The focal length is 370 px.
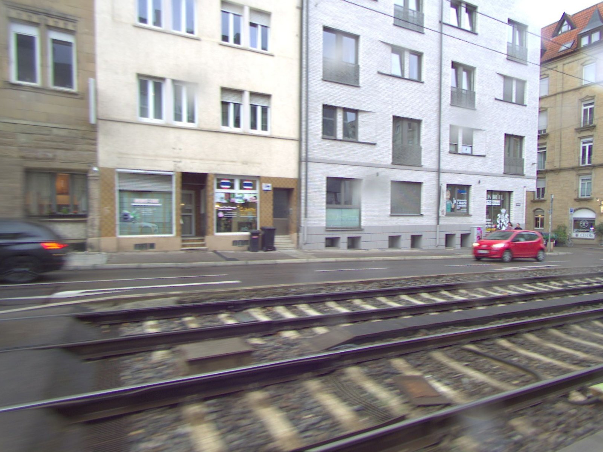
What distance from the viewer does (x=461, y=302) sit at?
739 centimetres

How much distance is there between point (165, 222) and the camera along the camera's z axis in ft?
50.1

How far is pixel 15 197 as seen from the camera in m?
12.8

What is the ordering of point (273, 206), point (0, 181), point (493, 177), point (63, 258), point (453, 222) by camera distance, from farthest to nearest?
1. point (493, 177)
2. point (453, 222)
3. point (273, 206)
4. point (0, 181)
5. point (63, 258)

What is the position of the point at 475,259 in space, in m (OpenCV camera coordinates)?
(7.64, 1.42, 16.33)

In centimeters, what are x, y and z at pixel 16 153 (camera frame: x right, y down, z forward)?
(-972, -236, 1264)

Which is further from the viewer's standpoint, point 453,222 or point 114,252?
point 453,222

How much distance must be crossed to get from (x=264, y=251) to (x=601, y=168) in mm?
35977

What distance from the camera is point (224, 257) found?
1356cm

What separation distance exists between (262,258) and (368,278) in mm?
5821

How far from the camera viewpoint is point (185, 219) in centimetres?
1729

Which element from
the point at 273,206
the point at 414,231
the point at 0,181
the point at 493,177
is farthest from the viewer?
the point at 493,177

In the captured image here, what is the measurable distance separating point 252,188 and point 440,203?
11351mm

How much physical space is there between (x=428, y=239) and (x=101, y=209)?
16849 millimetres

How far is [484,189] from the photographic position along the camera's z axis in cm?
2372

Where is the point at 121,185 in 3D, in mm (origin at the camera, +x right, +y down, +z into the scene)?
(-6938, -1520, 14340)

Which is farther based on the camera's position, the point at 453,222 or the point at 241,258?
the point at 453,222

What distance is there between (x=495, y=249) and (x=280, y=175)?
10.5m

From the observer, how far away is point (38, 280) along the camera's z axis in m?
8.70

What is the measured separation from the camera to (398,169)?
66.9ft

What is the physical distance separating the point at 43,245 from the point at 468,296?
10080mm

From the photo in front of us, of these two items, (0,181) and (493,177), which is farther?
(493,177)

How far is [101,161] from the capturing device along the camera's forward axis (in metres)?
13.9
